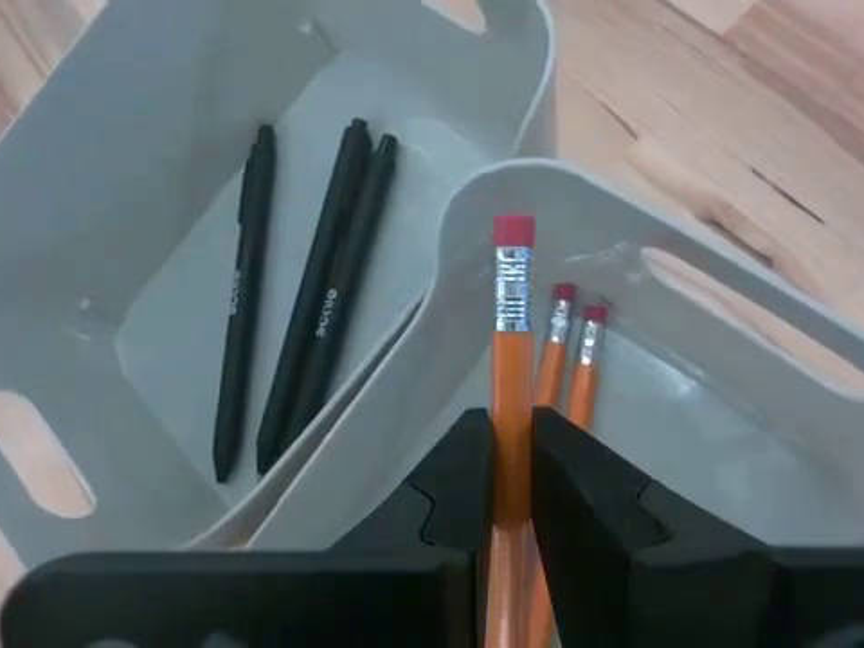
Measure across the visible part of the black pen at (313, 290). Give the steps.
Real span ≈ 14.0 cm
Edge pixels: (261, 472), (363, 122)
Span in the image = √((363 - 261)² + (472 - 122)²) = 365 px
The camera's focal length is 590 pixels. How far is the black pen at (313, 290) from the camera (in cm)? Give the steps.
Distance = focal length × real span / span in the image = 590 × 14.0 / 365 = 22.6 cm
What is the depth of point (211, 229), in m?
0.251
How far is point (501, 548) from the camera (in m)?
0.094
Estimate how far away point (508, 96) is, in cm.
18.7
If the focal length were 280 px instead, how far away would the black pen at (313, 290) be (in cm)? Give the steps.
Distance = focal length × real span / span in the image = 280 × 14.0 / 365 = 10.7 cm
